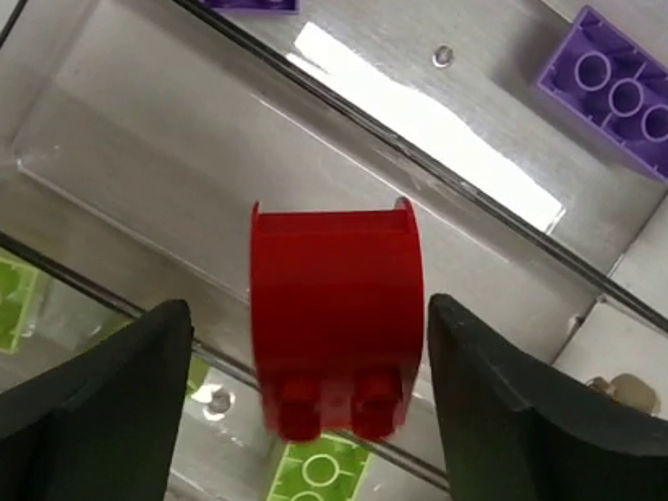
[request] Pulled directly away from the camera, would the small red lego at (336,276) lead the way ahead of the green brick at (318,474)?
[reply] No
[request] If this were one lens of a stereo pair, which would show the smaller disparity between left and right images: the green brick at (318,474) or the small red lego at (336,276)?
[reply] The green brick
